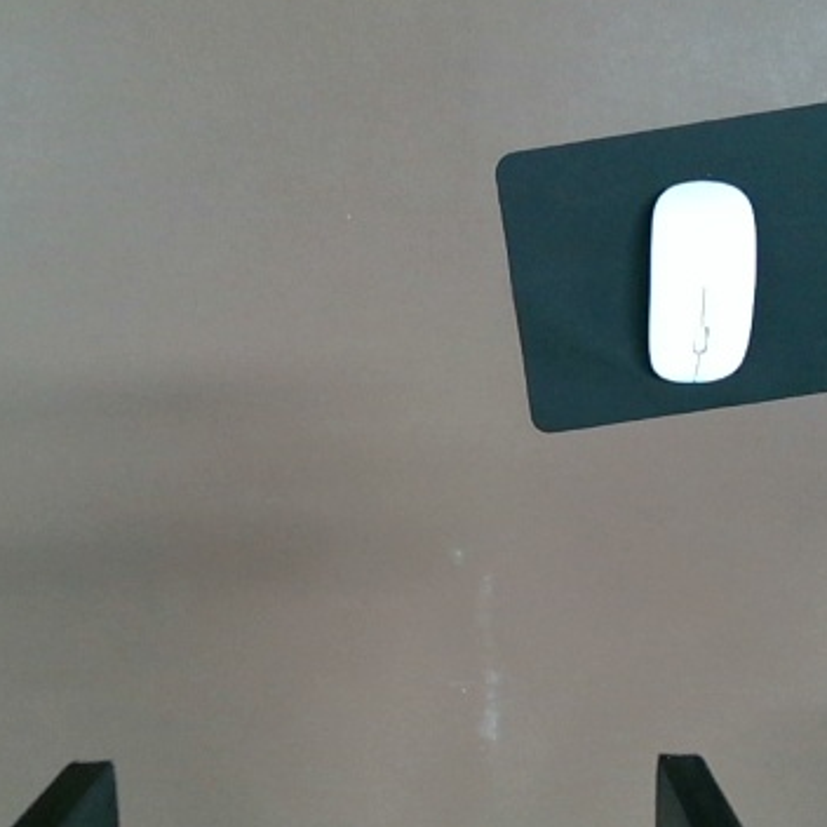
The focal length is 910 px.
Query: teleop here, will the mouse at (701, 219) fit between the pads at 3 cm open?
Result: no
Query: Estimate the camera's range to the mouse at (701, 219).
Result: Roughly 49.9 cm.
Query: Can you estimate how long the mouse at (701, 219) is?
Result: around 11.1 cm
